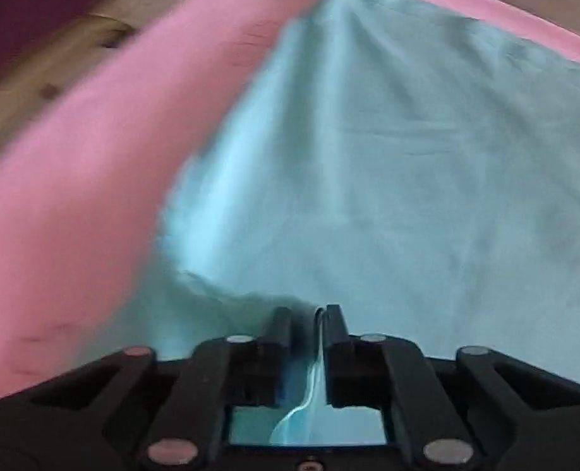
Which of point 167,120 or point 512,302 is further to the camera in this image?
point 167,120

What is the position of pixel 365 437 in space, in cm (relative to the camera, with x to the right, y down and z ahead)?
(2.7, 7.4, 15.8)

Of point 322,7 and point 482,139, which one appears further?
point 322,7

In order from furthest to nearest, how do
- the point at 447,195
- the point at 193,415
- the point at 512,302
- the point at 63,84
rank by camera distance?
the point at 63,84, the point at 447,195, the point at 512,302, the point at 193,415

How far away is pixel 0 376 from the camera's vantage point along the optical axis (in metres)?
0.176

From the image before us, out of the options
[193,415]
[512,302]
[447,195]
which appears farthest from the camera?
[447,195]

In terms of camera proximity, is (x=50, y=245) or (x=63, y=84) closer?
(x=50, y=245)

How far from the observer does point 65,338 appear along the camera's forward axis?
0.189 m

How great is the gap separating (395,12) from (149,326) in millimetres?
291

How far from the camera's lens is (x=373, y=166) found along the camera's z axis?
248 millimetres

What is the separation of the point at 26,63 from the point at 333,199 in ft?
0.745

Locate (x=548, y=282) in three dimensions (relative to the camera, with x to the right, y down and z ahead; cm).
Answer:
(13.2, 2.6, 21.5)

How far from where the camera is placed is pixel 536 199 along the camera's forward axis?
9.54 inches

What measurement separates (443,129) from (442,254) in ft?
0.289

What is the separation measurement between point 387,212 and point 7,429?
0.664 feet

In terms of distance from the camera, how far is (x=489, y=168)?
0.828 feet

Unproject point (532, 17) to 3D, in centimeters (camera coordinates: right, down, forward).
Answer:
(21.7, -19.4, 34.8)

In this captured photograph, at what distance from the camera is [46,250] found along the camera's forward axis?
0.211m

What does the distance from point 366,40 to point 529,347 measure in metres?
0.229

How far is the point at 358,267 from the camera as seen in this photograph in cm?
21.5

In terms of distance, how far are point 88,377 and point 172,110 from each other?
0.213 meters

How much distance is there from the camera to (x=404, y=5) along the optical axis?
0.338 metres

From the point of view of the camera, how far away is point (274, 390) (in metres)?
0.094
